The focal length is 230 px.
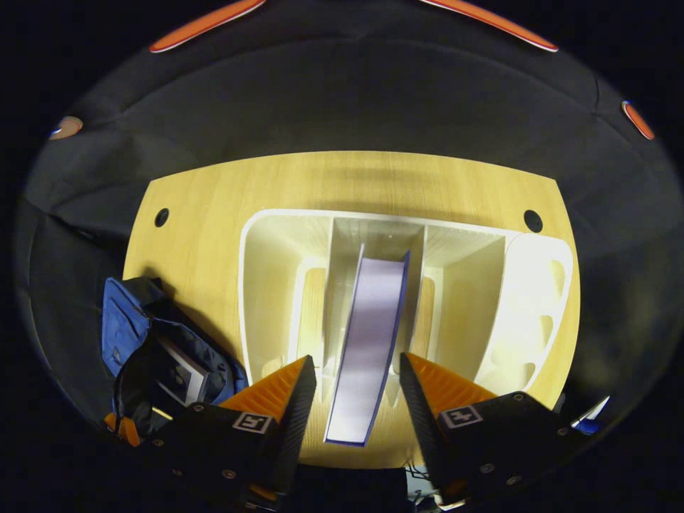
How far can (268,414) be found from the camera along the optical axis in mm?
73

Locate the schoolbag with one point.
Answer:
(126, 321)

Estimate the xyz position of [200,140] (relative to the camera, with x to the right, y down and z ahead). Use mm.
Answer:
(-250, -233, 294)

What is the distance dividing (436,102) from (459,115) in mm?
46

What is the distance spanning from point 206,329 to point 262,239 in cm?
26.9

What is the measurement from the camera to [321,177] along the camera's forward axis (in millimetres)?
377

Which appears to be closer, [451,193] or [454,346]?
[454,346]

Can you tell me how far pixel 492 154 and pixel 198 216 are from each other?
58.3 cm

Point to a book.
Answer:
(367, 349)

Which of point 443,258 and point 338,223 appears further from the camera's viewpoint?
point 443,258

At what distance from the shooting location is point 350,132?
0.310 meters

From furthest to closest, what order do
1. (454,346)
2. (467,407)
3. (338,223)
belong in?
(454,346) → (338,223) → (467,407)

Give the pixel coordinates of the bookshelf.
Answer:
(532, 299)

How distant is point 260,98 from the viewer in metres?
0.203

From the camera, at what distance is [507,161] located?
0.323m

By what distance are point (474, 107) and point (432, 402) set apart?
1.139 ft

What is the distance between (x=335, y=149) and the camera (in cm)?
38.0

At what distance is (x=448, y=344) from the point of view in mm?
265

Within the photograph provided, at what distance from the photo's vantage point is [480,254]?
20.8cm

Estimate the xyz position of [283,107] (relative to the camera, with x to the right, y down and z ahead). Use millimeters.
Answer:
(-77, -223, 231)
